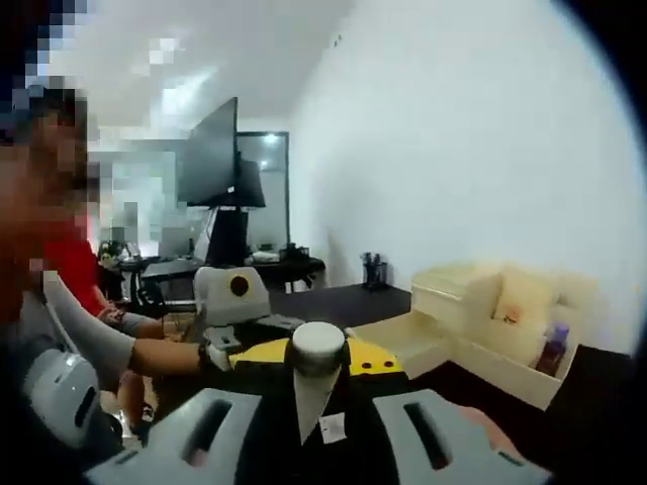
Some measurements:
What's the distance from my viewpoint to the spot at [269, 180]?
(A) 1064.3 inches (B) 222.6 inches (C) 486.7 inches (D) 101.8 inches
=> D
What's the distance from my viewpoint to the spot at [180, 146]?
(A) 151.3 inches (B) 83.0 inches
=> B
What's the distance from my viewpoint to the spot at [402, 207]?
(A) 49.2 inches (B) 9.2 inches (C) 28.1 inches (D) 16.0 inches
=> C
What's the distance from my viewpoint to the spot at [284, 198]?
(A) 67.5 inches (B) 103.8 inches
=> B
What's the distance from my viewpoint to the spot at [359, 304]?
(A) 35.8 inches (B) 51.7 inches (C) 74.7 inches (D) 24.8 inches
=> D
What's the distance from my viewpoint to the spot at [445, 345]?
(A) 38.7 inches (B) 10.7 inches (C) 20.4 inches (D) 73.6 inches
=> B
